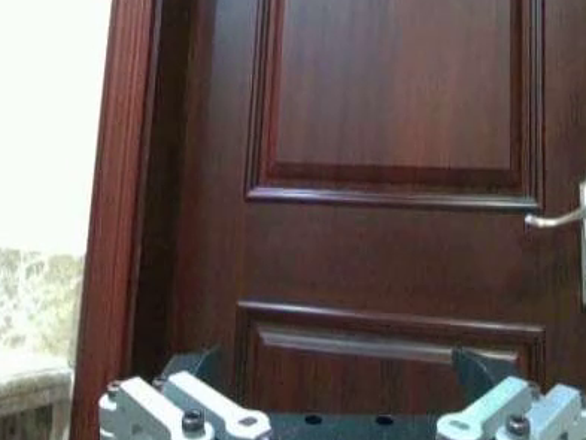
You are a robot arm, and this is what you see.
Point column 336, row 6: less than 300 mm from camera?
No
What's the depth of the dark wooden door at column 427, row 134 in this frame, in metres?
It's roughly 0.711 m from the lens.
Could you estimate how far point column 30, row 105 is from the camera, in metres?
Close to 0.752 m.
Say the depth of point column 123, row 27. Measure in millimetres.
Roughly 728 mm.
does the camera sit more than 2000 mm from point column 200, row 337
No
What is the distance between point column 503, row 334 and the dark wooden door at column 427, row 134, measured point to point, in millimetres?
They're about 236 mm apart.
